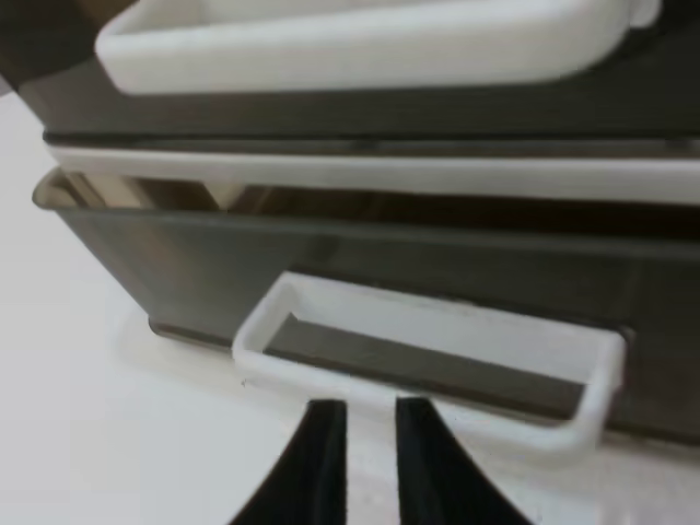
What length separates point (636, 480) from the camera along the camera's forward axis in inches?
7.77

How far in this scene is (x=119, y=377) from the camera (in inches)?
11.22

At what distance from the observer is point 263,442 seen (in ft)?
0.80

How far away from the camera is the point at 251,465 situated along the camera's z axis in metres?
0.24

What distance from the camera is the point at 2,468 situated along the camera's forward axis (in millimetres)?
269

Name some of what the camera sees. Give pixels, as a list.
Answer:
- bottom drawer (361, 272)

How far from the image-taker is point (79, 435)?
0.883 ft

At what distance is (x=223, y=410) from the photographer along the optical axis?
0.26 m

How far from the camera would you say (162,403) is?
0.894 feet
